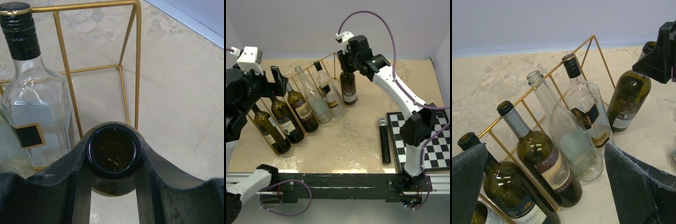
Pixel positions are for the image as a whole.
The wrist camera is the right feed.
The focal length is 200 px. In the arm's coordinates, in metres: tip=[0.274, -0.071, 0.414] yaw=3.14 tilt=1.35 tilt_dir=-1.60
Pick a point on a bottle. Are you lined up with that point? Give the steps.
Bottle: at (628, 100)
Where the gripper would land if lowered straight down: (535, 195)
Gap right in the picture: about 0.203 m
Gap up in the picture: about 0.201 m
Picture right, in the arm's axes = (cos(yaw), sin(yaw)) = (cos(3.14), sin(3.14)) = (-1.000, 0.002)
Picture up, in the arm's axes = (-sin(yaw), cos(yaw)) = (-0.002, -1.000)
Move = gap right * picture right + gap up * picture up = 0.203 * (-1.000, 0.002) + 0.201 * (-0.002, -1.000) = (-0.203, -0.201) m
Goal = tip + move = (0.274, -0.071) + (-0.203, -0.201) = (0.071, -0.272) m
Distance to move = sqrt((-0.203)^2 + (-0.201)^2) = 0.286 m
Lined up (within 0.02 m)? 0.286 >= 0.02, so no
